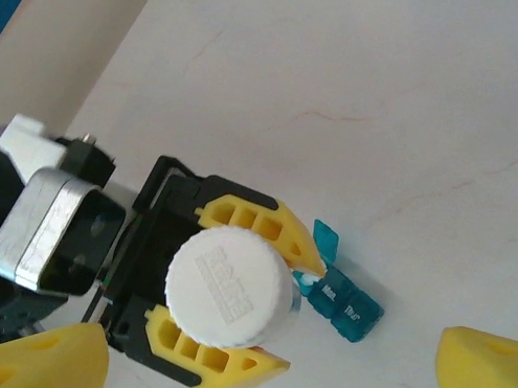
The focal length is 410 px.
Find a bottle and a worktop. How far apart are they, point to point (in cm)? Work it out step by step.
Bottle: pixel (229, 290), depth ≈ 13.6 cm
Worktop: pixel (404, 104), depth ≈ 41.6 cm
Offset across the image ≈ 19.8 cm
Depth offset = 41.6 − 13.6 = 28.0 cm
Total distance = √(offset across the image² + depth offset²) = √(19.8² + 28.0²) = 34.3 cm
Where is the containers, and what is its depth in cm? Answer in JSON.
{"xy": [341, 302], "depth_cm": 35.7}
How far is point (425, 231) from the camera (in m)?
0.37
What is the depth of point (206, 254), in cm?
14.1
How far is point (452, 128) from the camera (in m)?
0.39
